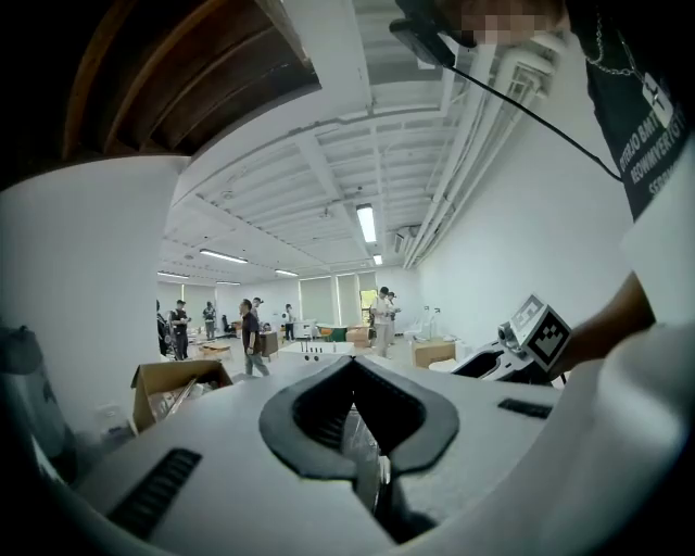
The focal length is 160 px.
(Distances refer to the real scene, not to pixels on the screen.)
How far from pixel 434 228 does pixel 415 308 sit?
2478 millimetres

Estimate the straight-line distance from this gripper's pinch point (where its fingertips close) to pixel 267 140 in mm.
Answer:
1465

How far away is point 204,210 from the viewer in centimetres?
170.5

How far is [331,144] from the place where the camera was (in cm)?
128.5

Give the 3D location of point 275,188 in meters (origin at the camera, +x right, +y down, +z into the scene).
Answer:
(-0.936, -1.098, 1.818)

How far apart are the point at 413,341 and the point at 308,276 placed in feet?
11.102

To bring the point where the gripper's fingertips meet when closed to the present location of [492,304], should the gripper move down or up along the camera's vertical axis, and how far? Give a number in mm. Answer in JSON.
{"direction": "down", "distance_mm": 295}

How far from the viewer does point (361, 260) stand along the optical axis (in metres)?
4.416

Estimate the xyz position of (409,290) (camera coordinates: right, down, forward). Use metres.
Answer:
(1.665, 0.417, 4.355)

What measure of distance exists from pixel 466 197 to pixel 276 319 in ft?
17.264

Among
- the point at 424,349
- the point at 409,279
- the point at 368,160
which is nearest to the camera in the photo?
the point at 368,160

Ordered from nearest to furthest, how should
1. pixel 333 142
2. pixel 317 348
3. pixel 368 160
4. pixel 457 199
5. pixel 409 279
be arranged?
pixel 333 142 < pixel 368 160 < pixel 457 199 < pixel 317 348 < pixel 409 279

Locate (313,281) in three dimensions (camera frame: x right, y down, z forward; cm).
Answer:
(-108.3, 19.1, 480.4)

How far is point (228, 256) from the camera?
3.123m

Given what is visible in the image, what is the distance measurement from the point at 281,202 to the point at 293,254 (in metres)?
2.204

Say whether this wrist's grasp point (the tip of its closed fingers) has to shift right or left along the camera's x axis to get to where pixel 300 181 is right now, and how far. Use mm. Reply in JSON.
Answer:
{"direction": "left", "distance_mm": 601}

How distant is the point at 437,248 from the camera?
3.212m

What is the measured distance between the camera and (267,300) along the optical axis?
4.732 m

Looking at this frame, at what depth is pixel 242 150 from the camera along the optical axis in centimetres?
95.1

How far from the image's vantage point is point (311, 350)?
300.6cm

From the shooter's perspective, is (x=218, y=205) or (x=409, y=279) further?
(x=409, y=279)

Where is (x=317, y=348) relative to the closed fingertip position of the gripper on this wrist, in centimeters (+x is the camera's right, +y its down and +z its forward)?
(-64.8, 140.5, 297.8)

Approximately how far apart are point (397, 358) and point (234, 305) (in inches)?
199.67

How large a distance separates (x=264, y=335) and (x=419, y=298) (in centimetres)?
428.5

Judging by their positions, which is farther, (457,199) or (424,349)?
(424,349)

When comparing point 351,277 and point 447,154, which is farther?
point 351,277

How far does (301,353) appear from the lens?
297.3 centimetres
